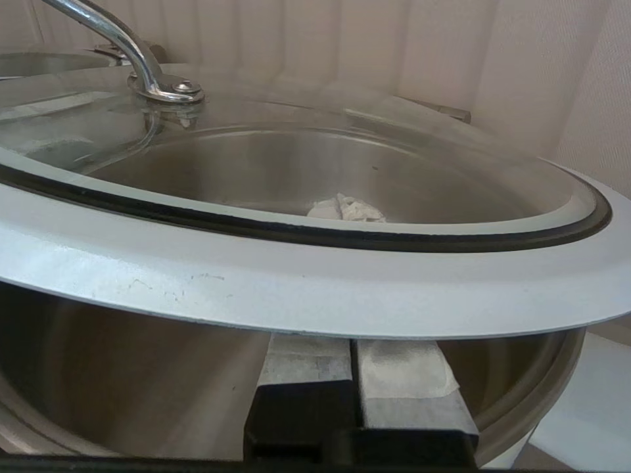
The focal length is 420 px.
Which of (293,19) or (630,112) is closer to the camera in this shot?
(630,112)

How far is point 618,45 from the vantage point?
312 millimetres

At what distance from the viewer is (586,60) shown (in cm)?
32.7

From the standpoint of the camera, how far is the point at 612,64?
31.8 centimetres

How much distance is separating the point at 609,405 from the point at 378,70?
364 mm

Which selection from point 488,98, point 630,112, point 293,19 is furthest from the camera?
point 293,19

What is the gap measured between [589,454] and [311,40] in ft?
1.475

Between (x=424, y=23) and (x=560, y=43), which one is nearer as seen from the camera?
(x=560, y=43)

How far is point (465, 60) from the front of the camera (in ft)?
1.252

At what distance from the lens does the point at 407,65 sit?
0.417 metres

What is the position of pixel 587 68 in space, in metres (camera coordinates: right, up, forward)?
(0.210, 0.130, 0.328)

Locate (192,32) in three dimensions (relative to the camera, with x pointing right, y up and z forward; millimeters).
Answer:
(-174, 288, 591)

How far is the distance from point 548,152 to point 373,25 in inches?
8.18

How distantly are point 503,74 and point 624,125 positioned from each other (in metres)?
0.102

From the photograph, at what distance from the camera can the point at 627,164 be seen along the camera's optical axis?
332mm

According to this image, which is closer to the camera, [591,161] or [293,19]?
[591,161]

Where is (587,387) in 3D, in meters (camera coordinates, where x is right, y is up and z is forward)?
(0.108, -0.060, 0.169)

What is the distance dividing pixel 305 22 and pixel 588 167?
0.323 m

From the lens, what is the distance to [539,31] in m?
0.340

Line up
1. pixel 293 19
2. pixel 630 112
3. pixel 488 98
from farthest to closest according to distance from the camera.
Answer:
pixel 293 19
pixel 488 98
pixel 630 112

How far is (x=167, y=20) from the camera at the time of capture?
0.615 meters

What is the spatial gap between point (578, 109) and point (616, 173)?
5.9 cm

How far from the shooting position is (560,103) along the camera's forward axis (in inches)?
13.67
